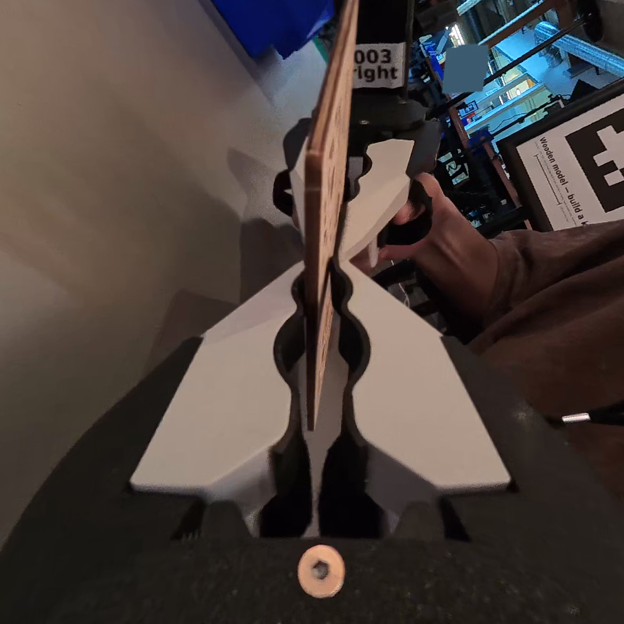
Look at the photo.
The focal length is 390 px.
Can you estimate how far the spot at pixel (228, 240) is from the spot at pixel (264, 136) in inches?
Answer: 5.5in
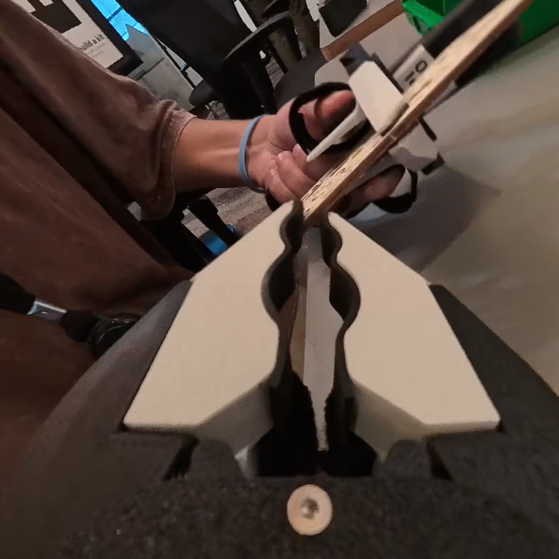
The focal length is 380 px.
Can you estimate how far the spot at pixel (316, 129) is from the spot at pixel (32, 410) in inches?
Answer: 9.0in
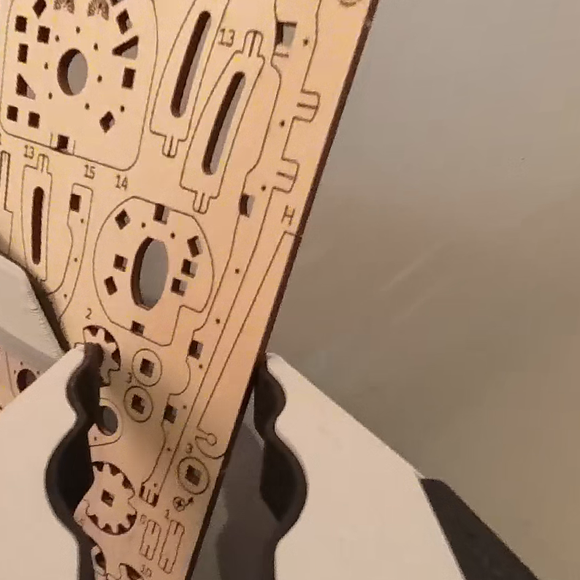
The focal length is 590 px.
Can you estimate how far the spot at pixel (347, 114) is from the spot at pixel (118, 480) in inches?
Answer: 6.7in
